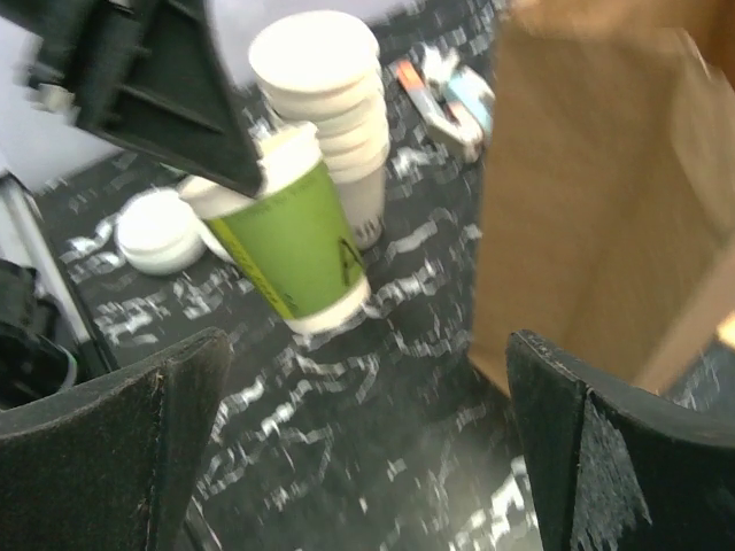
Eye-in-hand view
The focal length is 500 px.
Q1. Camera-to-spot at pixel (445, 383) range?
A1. Roughly 411 millimetres.

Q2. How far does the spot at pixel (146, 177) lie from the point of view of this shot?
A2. I'd estimate 588 millimetres.

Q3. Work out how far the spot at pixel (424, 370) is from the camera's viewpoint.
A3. Roughly 420 millimetres from the viewpoint.

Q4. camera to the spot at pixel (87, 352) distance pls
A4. Roughly 463 millimetres from the viewpoint.

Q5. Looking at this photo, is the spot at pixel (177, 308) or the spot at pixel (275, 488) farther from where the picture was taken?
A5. The spot at pixel (177, 308), by depth.

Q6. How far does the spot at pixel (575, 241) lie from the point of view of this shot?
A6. Depth: 224 millimetres.

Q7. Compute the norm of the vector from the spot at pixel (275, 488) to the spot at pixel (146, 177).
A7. Around 393 millimetres.

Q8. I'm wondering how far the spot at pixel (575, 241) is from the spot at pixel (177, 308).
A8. My estimate is 379 millimetres.

